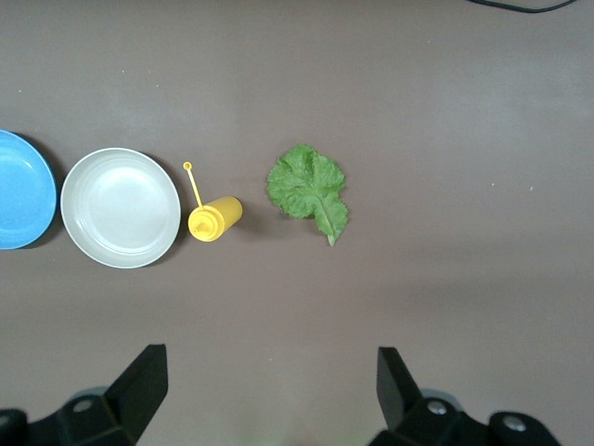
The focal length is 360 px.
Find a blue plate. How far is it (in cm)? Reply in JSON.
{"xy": [28, 185], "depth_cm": 58.4}
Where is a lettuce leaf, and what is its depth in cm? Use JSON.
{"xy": [306, 180], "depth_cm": 57.6}
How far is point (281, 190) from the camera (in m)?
0.582
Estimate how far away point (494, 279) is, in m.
0.614
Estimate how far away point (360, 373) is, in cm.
64.9
